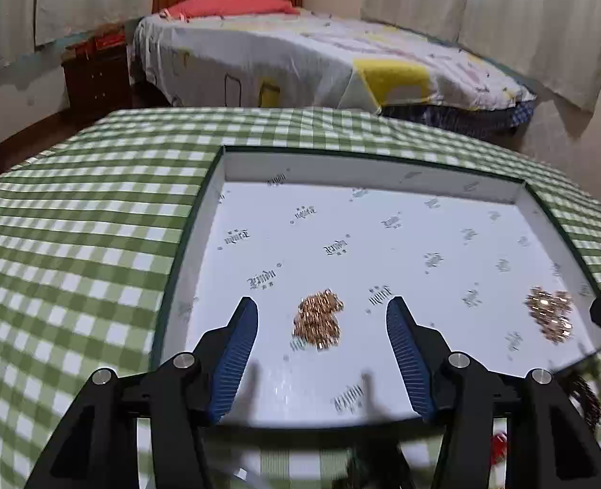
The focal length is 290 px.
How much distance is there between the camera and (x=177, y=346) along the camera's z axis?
5.49 inches

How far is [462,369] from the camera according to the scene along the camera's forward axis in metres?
0.069

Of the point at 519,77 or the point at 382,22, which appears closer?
the point at 519,77

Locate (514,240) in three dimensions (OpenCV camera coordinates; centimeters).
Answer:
(20.9, -0.1, 23.3)

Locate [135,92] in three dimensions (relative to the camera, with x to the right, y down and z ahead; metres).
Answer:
(-1.231, -1.073, 1.679)

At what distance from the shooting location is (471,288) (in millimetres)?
192

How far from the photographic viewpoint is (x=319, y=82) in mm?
466

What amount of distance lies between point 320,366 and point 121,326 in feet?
0.402

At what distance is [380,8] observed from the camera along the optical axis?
147.3 cm

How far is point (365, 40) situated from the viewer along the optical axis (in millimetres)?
688

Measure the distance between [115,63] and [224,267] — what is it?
1.955 m

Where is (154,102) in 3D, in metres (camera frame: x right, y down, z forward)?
(-0.988, -0.916, 1.601)

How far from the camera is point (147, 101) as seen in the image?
1.617m

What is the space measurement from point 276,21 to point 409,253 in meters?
1.346

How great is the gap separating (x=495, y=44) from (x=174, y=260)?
1797 millimetres

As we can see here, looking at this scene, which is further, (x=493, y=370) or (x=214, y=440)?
(x=493, y=370)

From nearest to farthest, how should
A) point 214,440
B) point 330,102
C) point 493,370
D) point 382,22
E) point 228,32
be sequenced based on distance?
point 214,440 < point 493,370 < point 330,102 < point 228,32 < point 382,22

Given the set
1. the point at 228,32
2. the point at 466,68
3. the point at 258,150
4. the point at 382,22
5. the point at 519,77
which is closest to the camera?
the point at 258,150

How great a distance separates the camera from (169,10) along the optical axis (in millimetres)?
1351

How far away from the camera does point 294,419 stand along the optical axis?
0.129 m

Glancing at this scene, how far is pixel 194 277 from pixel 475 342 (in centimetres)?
18.7

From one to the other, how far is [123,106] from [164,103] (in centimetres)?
32.5

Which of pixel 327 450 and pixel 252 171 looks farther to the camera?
pixel 252 171
